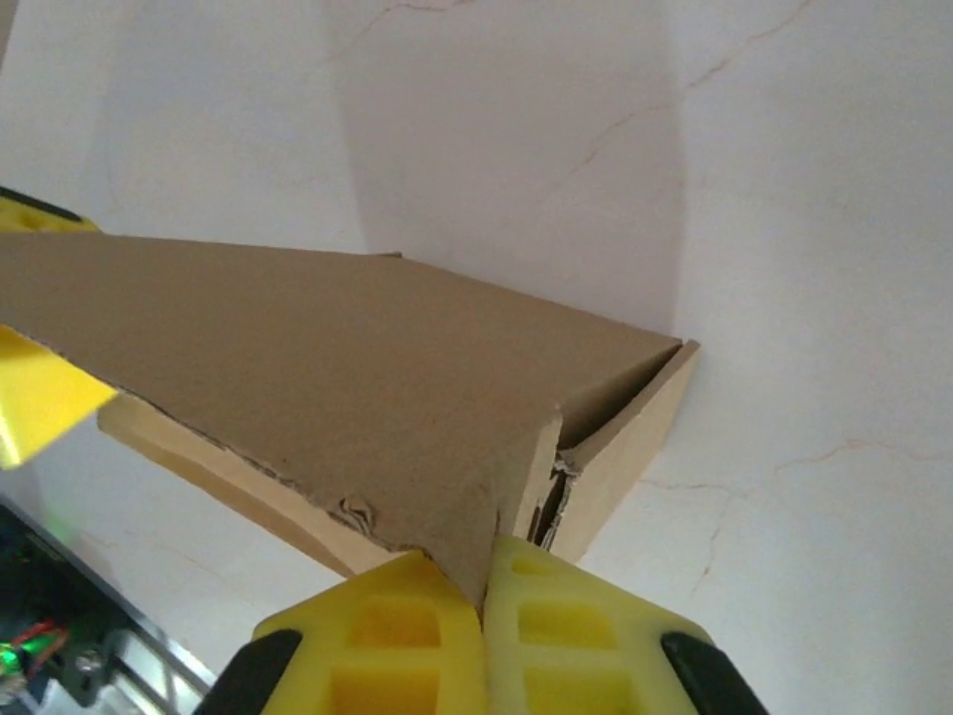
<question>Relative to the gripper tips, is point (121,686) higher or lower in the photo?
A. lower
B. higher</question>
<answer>A</answer>
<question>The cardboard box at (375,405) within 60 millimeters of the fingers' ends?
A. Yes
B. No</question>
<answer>A</answer>
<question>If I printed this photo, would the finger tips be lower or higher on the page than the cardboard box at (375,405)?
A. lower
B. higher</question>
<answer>A</answer>
